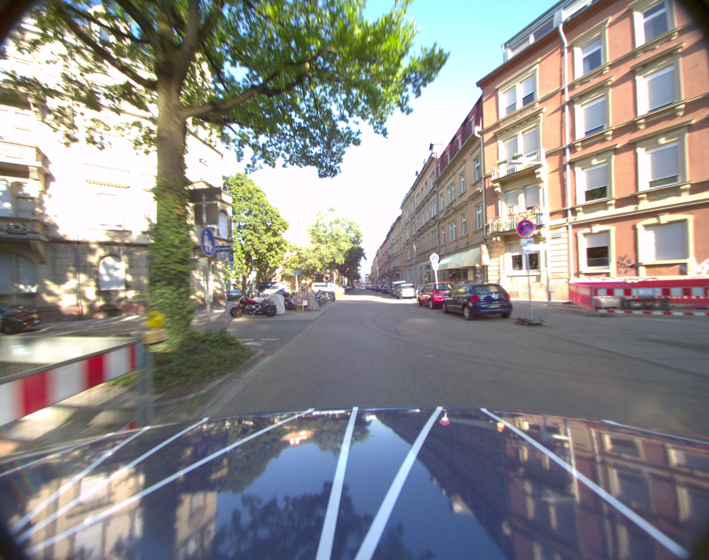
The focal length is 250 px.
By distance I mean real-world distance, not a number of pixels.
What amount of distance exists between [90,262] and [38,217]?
9.68 feet

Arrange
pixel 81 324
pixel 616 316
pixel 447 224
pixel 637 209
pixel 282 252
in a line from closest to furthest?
pixel 616 316 → pixel 637 209 → pixel 81 324 → pixel 447 224 → pixel 282 252

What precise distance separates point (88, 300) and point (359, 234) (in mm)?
34426

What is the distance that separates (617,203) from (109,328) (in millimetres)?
25341

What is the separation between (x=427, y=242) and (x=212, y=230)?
100 ft

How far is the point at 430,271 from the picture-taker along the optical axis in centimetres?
3194

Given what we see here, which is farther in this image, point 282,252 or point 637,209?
point 282,252

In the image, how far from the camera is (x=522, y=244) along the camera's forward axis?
26.0 feet

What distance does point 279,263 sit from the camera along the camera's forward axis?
5242 centimetres

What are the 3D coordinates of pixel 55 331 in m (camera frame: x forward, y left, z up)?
(11.85, 14.32, -2.30)

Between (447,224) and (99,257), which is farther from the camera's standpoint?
(447,224)

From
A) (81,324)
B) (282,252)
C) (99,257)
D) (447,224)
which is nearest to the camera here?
(81,324)

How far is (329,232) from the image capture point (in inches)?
1644

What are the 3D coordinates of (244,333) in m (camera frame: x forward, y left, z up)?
(9.00, 4.01, -1.83)

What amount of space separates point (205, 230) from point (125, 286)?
1502 centimetres

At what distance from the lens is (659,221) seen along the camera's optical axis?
1123 centimetres

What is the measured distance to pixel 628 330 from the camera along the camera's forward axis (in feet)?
24.0

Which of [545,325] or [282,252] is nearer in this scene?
[545,325]

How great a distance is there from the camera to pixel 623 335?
22.3 feet

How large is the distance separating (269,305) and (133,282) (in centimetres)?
936

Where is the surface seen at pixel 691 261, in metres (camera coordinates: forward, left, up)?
(10.57, -14.26, 0.90)

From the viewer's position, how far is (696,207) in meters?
10.4

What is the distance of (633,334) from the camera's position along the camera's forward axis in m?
6.86
